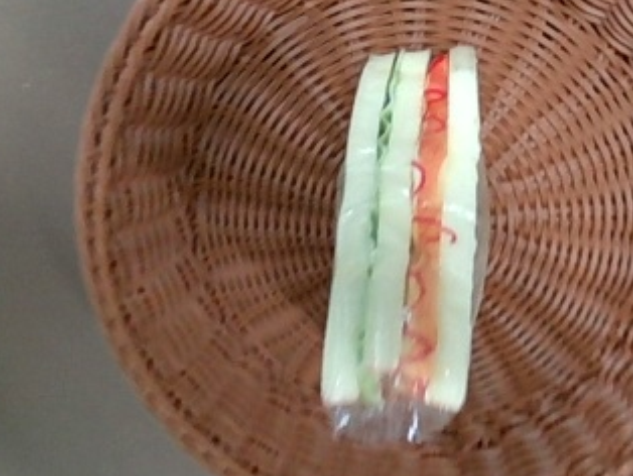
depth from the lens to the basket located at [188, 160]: 36.7 cm
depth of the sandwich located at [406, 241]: 27.5 cm
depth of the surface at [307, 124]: 35.5 cm
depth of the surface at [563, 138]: 33.7 cm
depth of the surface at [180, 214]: 37.3 cm
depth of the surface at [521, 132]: 33.8 cm
